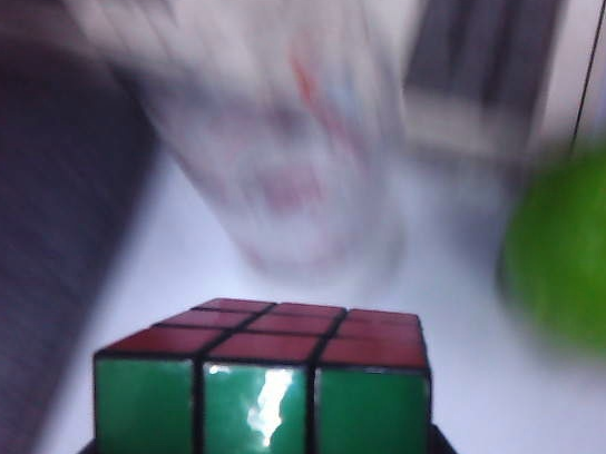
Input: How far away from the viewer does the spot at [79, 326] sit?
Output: 23.5 cm
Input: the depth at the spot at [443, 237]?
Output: 24.1 cm
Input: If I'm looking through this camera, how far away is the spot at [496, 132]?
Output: 21.6 cm
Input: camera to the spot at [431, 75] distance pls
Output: 22.0 cm
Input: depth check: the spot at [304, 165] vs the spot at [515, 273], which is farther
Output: the spot at [515, 273]
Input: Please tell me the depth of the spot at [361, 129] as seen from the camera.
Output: 16.5 cm
